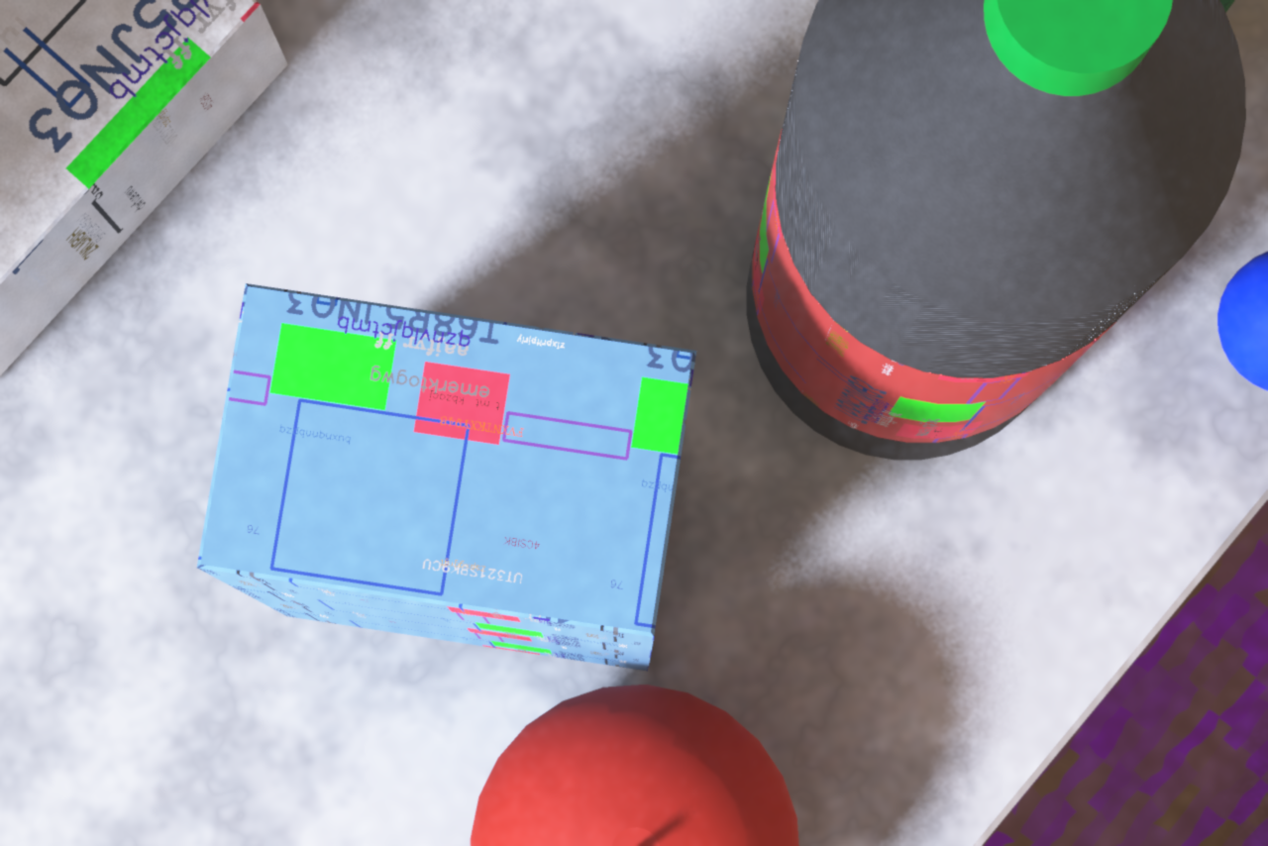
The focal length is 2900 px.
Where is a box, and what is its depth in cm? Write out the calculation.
Pixel: (448, 475)
Opposite edges: (218, 442), (672, 510)
Span in the image = sqrt((672 - 218)**2 + (510 - 442)**2) = 459 px
True span ~ 9.8 cm
Distance from the camera = focal length * true span / span in the image = 2900 * 9.8 / 459 = 61.9 cm
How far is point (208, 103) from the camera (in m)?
0.77
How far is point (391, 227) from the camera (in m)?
0.80
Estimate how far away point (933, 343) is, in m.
0.60
